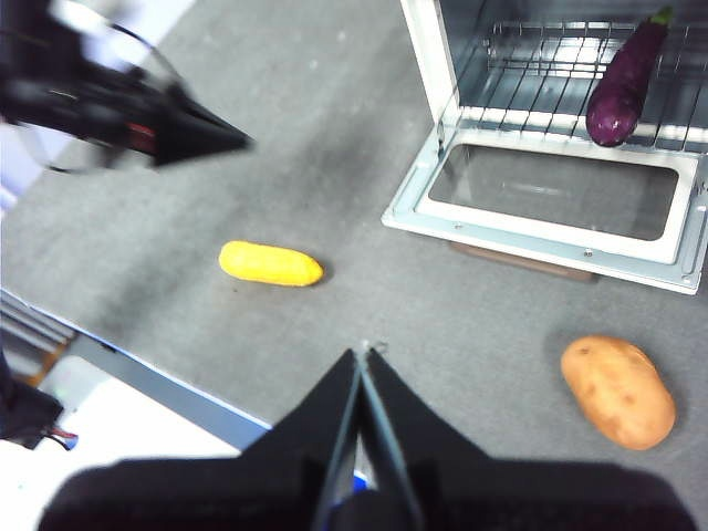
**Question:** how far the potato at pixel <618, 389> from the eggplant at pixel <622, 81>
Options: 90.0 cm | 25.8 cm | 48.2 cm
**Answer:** 25.8 cm

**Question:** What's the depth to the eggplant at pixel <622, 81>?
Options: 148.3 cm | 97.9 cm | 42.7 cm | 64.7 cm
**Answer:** 42.7 cm

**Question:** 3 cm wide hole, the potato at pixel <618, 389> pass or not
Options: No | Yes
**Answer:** No

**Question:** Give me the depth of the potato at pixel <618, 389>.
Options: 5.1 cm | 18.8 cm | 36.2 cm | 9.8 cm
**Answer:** 36.2 cm

